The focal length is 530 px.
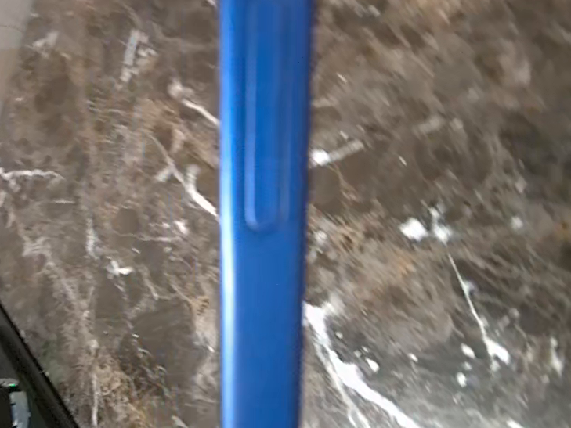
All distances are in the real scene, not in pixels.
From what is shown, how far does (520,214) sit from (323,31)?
0.451 ft

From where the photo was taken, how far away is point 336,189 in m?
0.257

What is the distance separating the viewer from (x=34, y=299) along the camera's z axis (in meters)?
0.435

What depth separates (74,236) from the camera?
409mm

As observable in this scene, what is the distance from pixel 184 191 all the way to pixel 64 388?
0.176 m

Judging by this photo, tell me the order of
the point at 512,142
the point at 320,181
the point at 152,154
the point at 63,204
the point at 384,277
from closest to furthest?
the point at 512,142
the point at 384,277
the point at 320,181
the point at 152,154
the point at 63,204

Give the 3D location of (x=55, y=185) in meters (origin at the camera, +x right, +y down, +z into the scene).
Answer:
(-0.199, -0.022, 0.446)

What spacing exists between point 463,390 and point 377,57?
0.477 feet

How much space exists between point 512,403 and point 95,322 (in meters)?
0.283

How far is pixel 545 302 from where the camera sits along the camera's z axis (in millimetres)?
190

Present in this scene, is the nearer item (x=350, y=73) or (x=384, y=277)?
(x=384, y=277)

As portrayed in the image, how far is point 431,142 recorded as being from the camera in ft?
0.756

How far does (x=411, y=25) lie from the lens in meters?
0.248

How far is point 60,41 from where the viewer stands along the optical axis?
1.598ft

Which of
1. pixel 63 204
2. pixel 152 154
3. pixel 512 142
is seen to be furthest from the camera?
pixel 63 204

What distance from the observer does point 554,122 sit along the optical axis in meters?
0.201

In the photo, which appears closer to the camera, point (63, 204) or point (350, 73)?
point (350, 73)

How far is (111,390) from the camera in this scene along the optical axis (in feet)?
1.123

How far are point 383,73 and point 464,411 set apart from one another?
0.471ft

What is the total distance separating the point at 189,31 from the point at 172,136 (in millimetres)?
68

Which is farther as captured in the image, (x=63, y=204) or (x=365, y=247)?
(x=63, y=204)

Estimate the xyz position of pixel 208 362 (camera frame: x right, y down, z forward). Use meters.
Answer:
(-0.043, 0.078, 0.289)

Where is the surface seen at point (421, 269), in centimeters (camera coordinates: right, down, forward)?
(5.6, 2.2, 22.2)
